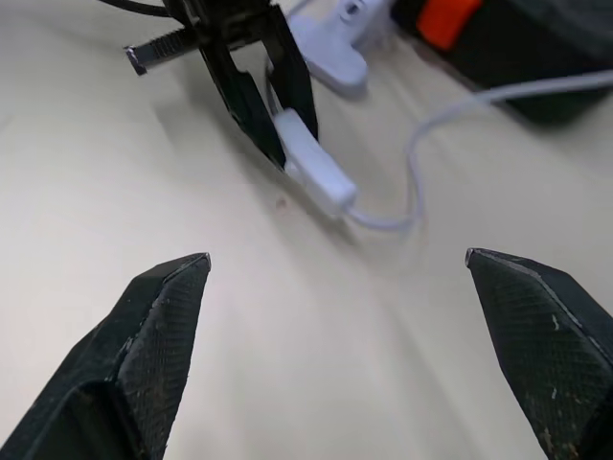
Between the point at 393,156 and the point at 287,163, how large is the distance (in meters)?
0.093

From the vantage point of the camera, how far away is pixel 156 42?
0.637ft

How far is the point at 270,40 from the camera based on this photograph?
20.7 centimetres

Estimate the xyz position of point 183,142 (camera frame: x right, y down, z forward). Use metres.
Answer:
(-0.074, -0.055, 0.238)

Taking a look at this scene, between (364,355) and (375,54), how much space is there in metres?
0.239

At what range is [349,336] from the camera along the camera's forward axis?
199mm

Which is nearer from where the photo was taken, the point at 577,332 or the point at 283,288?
the point at 577,332

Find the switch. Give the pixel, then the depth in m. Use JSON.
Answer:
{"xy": [316, 172], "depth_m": 0.193}

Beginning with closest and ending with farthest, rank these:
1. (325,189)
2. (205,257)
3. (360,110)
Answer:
(205,257)
(325,189)
(360,110)

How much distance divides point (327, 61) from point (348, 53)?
0.057 ft

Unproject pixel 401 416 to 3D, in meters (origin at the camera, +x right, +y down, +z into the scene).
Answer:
(0.048, 0.089, 0.179)

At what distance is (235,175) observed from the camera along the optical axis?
0.768ft

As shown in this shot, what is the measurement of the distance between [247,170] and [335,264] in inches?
3.17

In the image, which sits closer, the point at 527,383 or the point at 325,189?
the point at 527,383

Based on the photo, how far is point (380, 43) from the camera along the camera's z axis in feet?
1.029

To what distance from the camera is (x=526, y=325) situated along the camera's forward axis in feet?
0.250

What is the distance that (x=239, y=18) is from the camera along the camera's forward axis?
7.65 inches

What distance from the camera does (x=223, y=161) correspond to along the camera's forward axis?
0.237 metres
